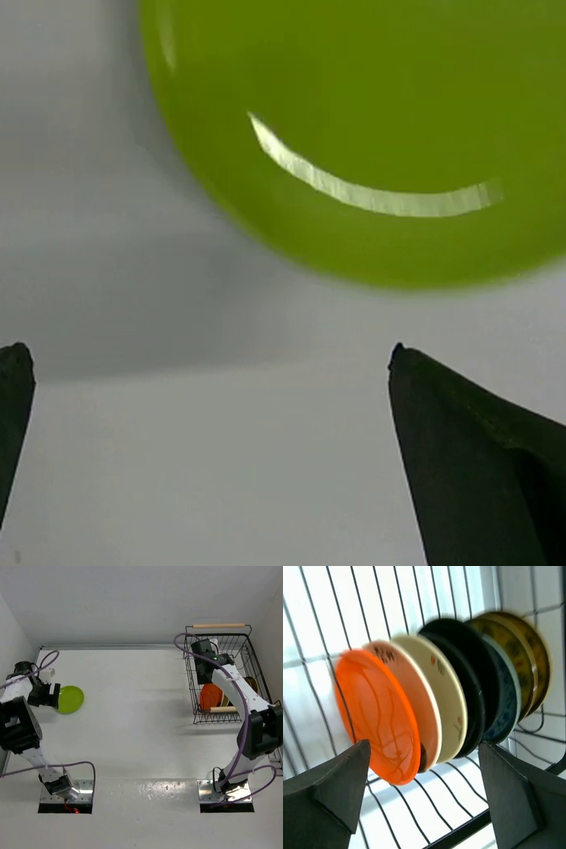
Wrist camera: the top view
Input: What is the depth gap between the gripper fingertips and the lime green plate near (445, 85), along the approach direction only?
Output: 6.6 cm
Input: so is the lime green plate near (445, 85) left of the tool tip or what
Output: No
